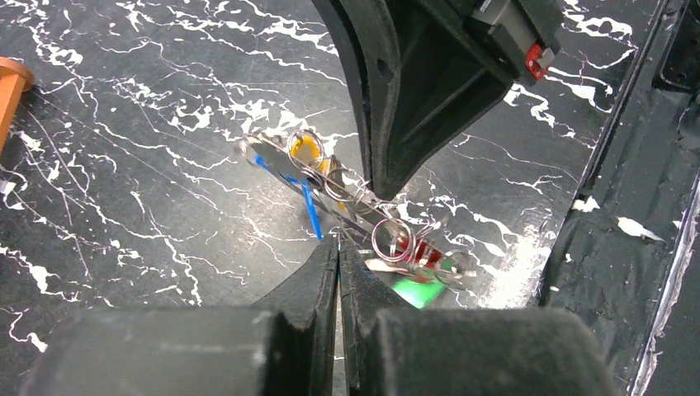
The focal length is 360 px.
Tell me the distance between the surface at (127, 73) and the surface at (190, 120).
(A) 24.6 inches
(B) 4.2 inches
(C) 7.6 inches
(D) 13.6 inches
B

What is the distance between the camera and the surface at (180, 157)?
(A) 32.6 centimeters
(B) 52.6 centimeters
A

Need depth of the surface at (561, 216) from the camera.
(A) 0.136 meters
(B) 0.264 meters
B

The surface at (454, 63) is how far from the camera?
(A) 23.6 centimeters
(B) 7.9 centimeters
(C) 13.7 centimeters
C

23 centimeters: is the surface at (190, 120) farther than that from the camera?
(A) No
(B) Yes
B

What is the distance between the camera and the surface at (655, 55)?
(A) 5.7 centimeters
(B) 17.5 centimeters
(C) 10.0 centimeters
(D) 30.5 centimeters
D

